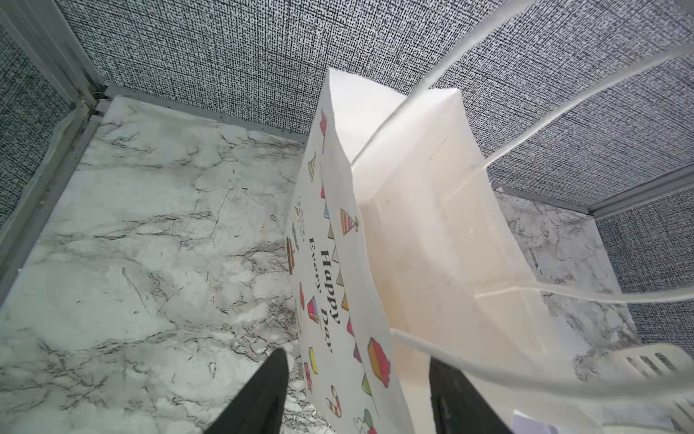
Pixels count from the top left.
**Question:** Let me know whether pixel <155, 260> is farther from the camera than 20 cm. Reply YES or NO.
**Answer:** YES

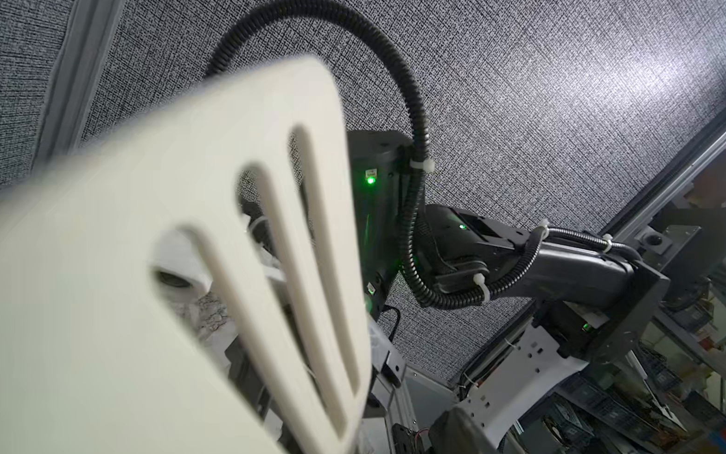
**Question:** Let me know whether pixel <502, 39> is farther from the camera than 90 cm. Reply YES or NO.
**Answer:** NO

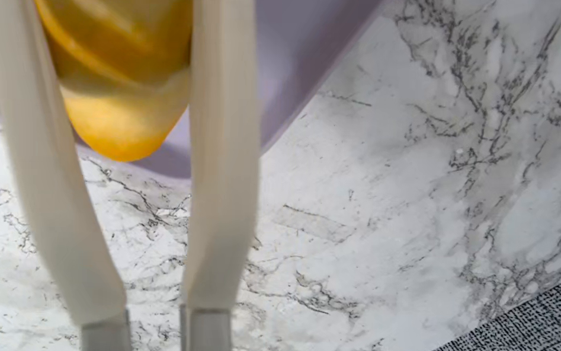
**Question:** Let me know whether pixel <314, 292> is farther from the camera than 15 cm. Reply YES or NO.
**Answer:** YES

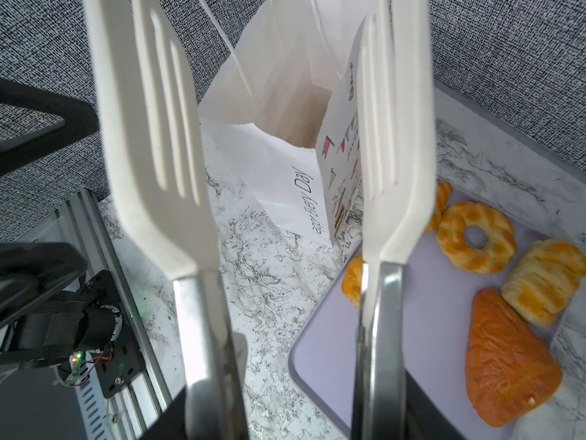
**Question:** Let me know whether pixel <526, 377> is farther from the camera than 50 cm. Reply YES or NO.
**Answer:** NO

